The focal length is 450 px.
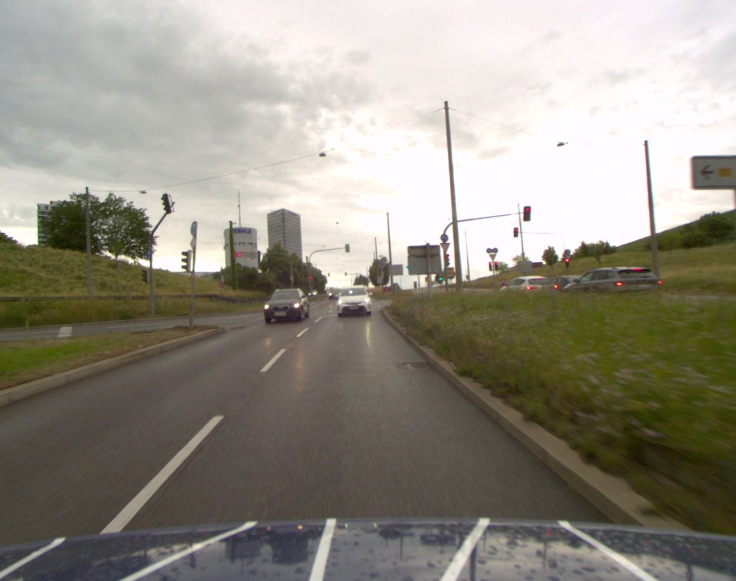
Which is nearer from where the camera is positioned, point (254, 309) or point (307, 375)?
point (307, 375)

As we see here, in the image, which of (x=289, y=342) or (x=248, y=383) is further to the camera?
(x=289, y=342)

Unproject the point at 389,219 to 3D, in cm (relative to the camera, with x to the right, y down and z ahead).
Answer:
(254, -1012, 6503)

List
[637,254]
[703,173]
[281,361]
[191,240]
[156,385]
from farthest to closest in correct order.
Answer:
[637,254] → [191,240] → [281,361] → [703,173] → [156,385]

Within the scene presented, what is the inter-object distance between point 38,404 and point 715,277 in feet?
118

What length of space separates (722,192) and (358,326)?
12011 millimetres

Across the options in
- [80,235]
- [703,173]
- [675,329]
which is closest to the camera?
[675,329]

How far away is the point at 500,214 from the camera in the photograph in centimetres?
3186

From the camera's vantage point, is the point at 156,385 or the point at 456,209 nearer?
the point at 156,385

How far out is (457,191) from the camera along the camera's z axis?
1079 inches

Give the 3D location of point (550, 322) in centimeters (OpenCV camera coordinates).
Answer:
(347, 63, 913)

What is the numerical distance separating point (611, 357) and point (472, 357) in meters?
2.32

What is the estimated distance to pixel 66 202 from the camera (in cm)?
5733

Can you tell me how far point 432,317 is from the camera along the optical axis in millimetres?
12233

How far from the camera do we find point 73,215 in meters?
56.5

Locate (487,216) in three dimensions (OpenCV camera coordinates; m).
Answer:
(7.83, -4.99, 31.52)

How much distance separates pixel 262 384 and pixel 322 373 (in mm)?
1294

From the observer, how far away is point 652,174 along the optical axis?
113ft

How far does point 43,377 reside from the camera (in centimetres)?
795

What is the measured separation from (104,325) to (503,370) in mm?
24127

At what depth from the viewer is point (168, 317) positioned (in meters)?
27.6

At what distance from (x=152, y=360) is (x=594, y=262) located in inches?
3366

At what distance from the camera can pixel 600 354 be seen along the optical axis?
6520 mm
